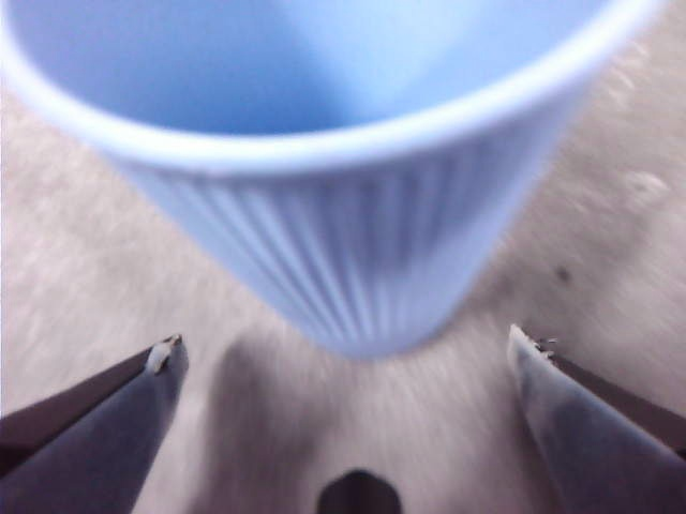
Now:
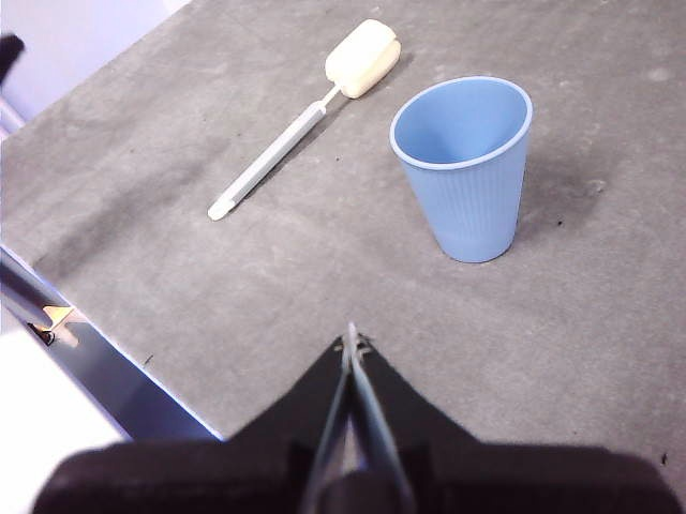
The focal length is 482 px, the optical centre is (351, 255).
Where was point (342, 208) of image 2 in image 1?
[86, 169]
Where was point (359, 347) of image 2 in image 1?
on the gripper
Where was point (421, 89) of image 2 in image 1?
out of view
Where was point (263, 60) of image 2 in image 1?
out of view
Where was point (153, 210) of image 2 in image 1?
out of view
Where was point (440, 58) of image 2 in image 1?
out of view
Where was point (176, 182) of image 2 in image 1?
out of view
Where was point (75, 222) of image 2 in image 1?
out of view
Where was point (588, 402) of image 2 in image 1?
out of view
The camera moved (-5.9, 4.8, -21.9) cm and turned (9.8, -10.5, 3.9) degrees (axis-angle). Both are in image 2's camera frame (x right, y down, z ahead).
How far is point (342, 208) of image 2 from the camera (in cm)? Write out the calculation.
Match in image 1: (86, 169)
Lens distortion: small
Without the rotation = (86, 169) rotated by (-9.8, 10.5, -3.9) degrees = (192, 270)
Parallax in x = 192 - 342 = -150 px
Pixels from centre = 192 - 351 = -159 px
Depth = (focal length × move right - pixels from centre × move ahead) / parallax = (482 × (-5.9) - (-159) × (-21.9)) / (-150) = (-2843.8 - 3482.1) / (-150) = -6325.9 / (-150) = 42.2 cm
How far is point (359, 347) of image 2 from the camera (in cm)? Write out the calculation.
Match in image 1: it moves with the camera, so can't triangulate
Depth by eye ≈ 12.2 cm
